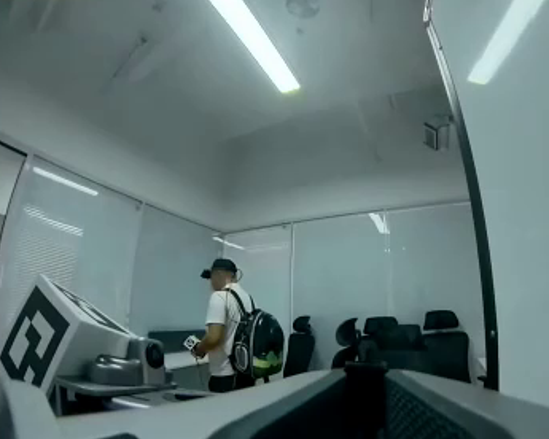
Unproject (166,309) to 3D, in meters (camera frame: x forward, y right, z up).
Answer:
(2.650, -1.243, -0.939)

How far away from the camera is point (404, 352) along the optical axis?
1.249 meters

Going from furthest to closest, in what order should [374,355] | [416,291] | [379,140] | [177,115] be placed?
[177,115]
[379,140]
[416,291]
[374,355]

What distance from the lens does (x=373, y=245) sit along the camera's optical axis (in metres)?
2.303

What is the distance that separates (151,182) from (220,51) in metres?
1.523

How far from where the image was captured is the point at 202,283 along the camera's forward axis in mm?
3113

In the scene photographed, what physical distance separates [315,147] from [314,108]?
1.530 ft

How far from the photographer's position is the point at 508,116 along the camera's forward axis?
0.365ft

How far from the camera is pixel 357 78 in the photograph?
90.60 inches

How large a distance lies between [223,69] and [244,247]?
6.791ft

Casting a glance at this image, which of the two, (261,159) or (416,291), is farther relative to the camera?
(261,159)

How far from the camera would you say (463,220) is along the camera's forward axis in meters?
1.839

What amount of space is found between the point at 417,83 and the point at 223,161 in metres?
2.741

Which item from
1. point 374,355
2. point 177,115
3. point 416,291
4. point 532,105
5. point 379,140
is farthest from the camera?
point 177,115

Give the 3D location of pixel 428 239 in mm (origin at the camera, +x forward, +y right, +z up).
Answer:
(1992, 1467, -162)

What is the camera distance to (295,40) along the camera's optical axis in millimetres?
2060

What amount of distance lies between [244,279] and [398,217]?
203.0 centimetres

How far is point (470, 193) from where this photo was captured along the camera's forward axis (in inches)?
7.19

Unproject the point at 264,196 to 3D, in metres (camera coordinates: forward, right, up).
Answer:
(3.293, -0.128, 0.302)

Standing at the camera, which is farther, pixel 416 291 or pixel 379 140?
pixel 379 140

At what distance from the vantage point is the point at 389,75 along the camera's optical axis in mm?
2158

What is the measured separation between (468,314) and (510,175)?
2279 millimetres

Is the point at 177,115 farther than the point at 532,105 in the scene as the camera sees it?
Yes
